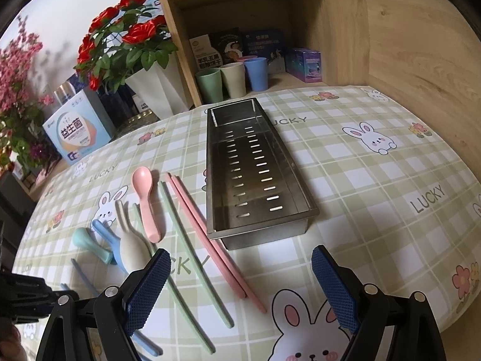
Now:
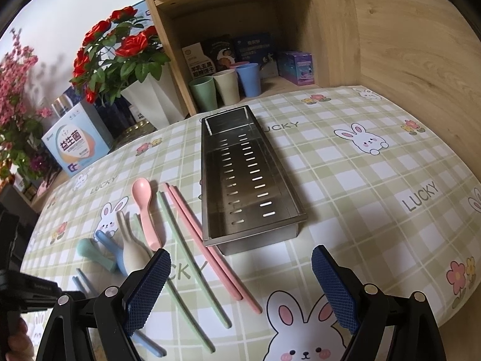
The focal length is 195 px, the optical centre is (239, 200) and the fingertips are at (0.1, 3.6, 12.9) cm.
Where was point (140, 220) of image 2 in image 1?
[139, 210]
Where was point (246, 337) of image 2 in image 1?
[249, 338]
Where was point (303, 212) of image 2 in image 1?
[315, 206]
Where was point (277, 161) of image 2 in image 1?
[287, 154]
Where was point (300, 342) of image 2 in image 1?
[307, 344]
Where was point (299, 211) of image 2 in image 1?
[310, 206]
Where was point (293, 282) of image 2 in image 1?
[300, 281]
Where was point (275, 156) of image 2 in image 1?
[285, 149]
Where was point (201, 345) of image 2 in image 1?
[200, 345]
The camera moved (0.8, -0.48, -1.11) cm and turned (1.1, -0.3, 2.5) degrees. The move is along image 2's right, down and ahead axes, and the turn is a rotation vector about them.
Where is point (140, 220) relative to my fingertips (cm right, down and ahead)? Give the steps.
Match in image 1: (139, 210)
Lens distortion: too large to triangulate
Depth: about 26.9 cm
Right of the camera: about -15.2 cm
Down from the camera: about 3.1 cm
Offset = (right, down, depth) - fingertips = (-15.2, 3.1, 26.9) - (0.1, 3.6, 12.9) = (-15.3, -0.5, 14.0) cm
Is that point where the fingertips would close? no
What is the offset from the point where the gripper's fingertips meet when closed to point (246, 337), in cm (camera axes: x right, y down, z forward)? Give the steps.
Match in image 1: (249, 338)
Lens distortion: too large to triangulate
Depth: about 14.1 cm
Right of the camera: about 0.7 cm
Down from the camera: about 12.2 cm
Offset = (right, down, depth) - fingertips = (0.7, 12.2, 14.1) - (0.1, 3.6, 12.9) = (0.6, 8.6, 1.2) cm
Is that point where the fingertips would close? no
